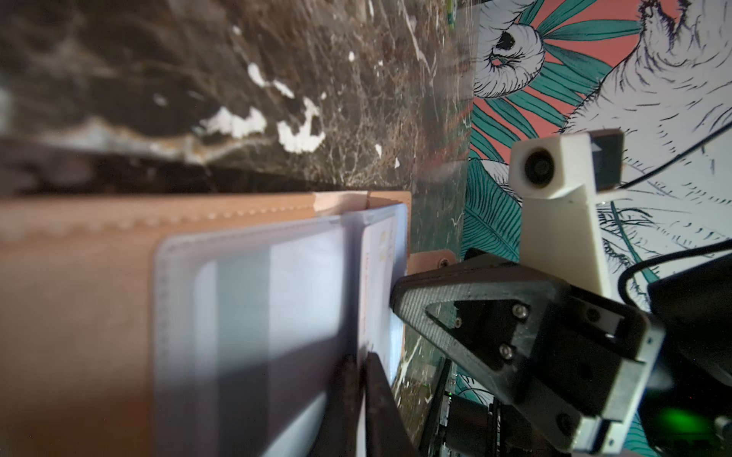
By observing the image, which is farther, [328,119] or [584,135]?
[584,135]

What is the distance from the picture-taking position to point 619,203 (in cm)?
51.2

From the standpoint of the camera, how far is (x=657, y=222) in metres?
0.487

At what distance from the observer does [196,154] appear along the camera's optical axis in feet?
0.162

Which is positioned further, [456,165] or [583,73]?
[583,73]

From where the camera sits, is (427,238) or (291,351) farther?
(427,238)

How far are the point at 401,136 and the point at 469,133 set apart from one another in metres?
0.445

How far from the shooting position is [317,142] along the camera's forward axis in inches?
3.24

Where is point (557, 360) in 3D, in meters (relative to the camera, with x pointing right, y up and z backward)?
(0.102, -0.066, -0.131)

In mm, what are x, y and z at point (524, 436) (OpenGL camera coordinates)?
(193, -234, -298)

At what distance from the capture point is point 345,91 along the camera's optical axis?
0.095 m

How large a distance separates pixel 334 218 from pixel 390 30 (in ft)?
0.329

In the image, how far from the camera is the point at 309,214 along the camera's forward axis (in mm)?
77

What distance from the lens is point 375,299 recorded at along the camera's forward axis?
0.110 meters

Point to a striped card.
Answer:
[241, 308]

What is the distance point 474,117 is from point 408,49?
22.10 inches

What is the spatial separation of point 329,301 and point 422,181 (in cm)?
15.0

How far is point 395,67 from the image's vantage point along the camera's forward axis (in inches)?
5.39
